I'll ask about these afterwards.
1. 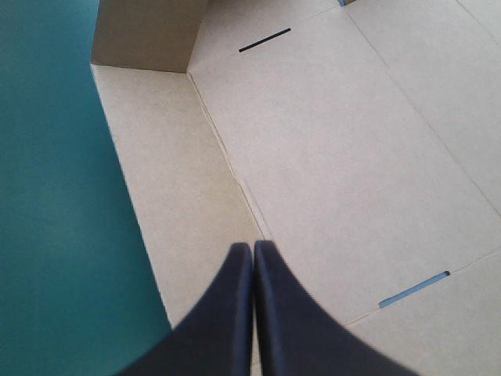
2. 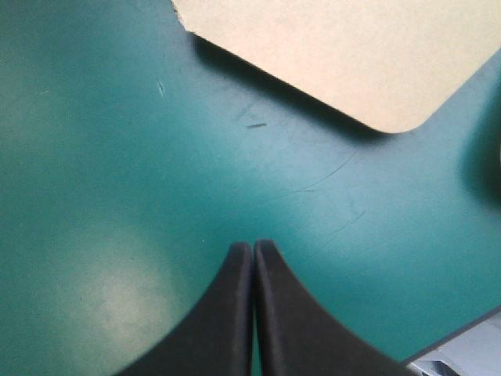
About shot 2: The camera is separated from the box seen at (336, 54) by 185 mm.
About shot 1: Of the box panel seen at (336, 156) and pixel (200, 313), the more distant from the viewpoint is the box panel seen at (336, 156).
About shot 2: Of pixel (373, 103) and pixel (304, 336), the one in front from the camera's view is pixel (304, 336).
